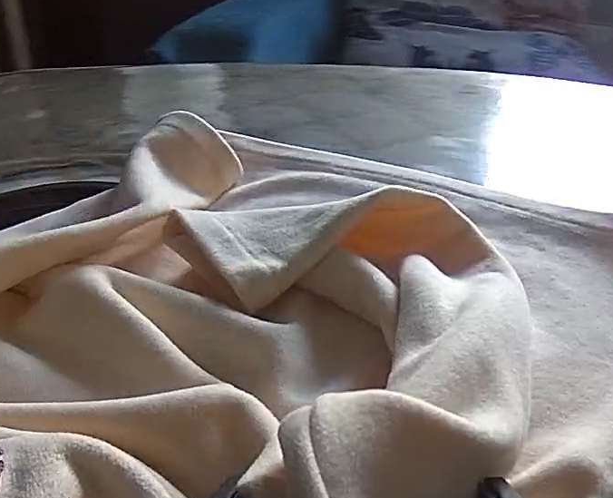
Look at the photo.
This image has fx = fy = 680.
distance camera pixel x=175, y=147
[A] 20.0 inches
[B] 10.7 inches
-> [B]
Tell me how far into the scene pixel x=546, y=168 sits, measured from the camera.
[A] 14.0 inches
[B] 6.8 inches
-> [A]
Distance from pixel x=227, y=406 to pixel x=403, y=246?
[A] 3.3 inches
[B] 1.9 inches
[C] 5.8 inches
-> [A]
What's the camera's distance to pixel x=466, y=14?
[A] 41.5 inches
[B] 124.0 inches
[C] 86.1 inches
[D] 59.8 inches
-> [D]
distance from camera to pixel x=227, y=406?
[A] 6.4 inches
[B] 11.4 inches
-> [A]
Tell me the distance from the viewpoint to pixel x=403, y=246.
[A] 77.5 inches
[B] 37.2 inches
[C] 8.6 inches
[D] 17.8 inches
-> [C]
